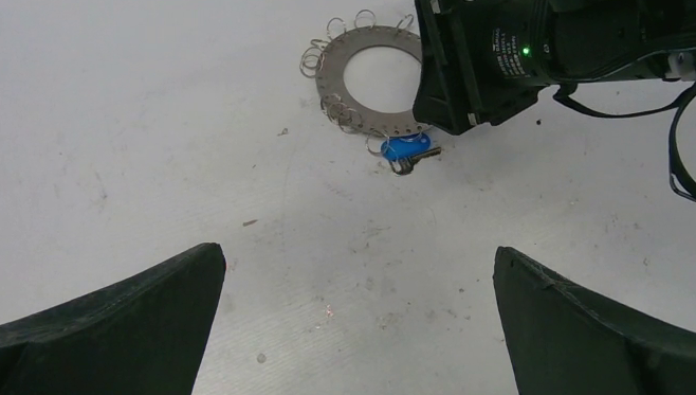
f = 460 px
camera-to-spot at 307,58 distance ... 46.5 cm
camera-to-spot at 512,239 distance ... 39.3 cm
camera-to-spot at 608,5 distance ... 21.1 cm
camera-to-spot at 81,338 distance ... 8.0 cm
